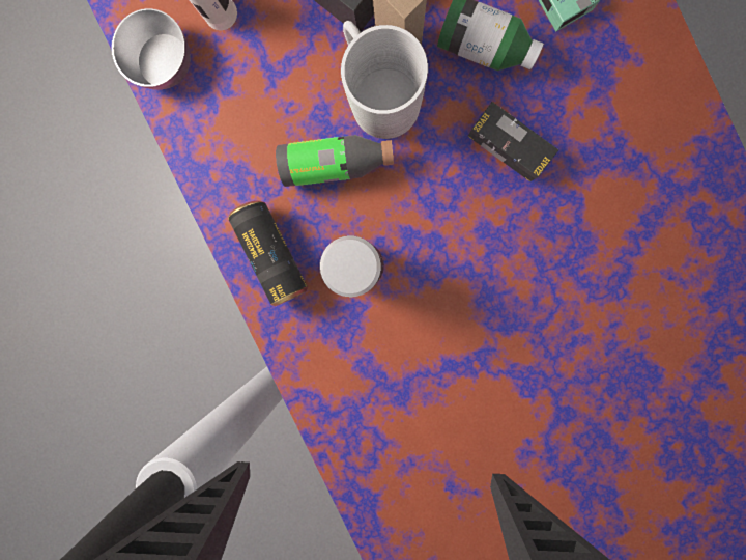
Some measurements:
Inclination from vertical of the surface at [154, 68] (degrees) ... 90
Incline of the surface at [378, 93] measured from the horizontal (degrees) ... 0
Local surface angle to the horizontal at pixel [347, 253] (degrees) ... 0
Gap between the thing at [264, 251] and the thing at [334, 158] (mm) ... 34
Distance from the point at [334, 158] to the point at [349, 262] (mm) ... 149
